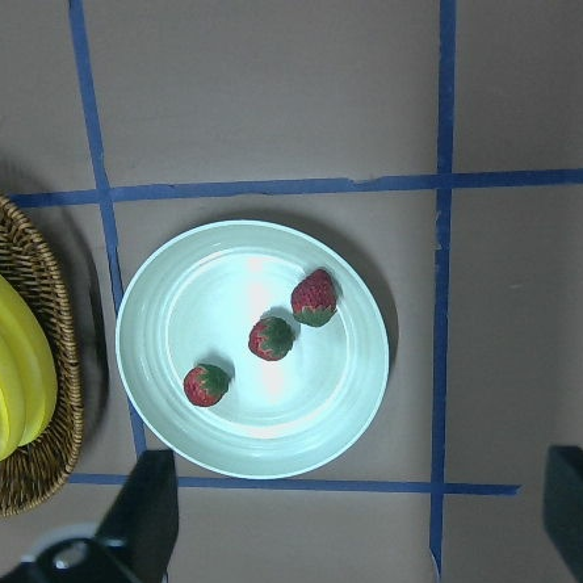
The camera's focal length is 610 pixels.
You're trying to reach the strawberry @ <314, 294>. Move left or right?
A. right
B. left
B. left
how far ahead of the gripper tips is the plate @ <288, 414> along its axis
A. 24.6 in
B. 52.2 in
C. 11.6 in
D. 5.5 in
C. 11.6 in
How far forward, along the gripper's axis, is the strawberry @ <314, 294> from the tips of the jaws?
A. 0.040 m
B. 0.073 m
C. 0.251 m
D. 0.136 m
C. 0.251 m
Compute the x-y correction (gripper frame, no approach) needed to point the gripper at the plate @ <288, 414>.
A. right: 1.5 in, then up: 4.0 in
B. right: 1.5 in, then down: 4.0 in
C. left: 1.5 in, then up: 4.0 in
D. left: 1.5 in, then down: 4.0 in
D. left: 1.5 in, then down: 4.0 in
